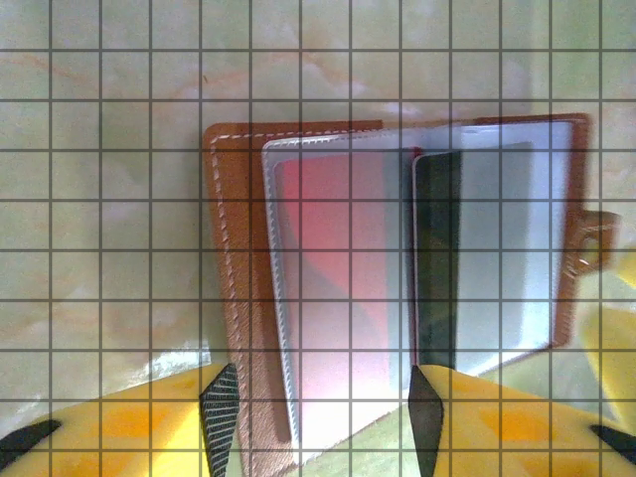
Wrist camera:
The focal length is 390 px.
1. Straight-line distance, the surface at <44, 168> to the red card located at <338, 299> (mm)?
About 81 mm.
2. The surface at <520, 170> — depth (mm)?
About 144 mm.
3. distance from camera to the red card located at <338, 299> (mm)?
About 117 mm.
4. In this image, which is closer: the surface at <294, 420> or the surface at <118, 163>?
The surface at <118, 163>.
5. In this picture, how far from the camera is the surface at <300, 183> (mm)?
About 105 mm.
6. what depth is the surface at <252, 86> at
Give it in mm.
About 105 mm.
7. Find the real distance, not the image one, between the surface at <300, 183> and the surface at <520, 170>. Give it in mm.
About 89 mm.
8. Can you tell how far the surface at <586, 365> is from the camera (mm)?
About 227 mm.
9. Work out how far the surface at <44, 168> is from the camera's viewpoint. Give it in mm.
About 86 mm.
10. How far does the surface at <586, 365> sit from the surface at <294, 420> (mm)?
About 199 mm.
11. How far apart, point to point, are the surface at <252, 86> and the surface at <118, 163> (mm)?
About 40 mm.
